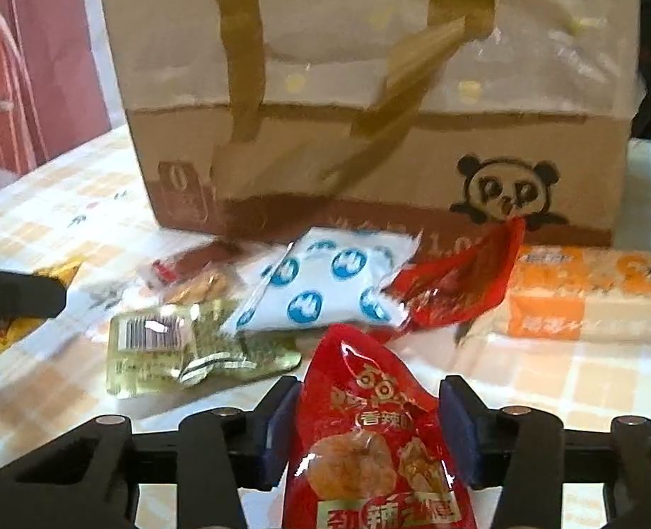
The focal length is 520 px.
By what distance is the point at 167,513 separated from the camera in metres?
0.16

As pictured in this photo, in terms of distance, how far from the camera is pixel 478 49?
19.7 centimetres

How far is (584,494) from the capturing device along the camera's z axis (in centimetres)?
14.3

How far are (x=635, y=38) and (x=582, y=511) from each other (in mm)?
176

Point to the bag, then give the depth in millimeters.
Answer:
[374, 25], 213 millimeters

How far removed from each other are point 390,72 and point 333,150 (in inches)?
1.92

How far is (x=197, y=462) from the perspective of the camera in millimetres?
77

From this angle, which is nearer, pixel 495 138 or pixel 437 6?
pixel 437 6

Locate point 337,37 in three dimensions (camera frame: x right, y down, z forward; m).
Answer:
(0.004, -0.103, 0.223)

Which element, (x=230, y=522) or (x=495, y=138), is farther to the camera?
(x=495, y=138)

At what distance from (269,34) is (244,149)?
63 mm

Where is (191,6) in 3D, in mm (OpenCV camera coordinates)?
(-73, -135, 248)

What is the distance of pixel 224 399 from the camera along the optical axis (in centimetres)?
21.1

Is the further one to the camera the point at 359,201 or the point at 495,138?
the point at 359,201

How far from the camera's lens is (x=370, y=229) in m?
0.28

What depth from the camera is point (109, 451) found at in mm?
78

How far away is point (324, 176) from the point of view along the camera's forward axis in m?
0.26

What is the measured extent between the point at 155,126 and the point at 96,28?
0.44 meters
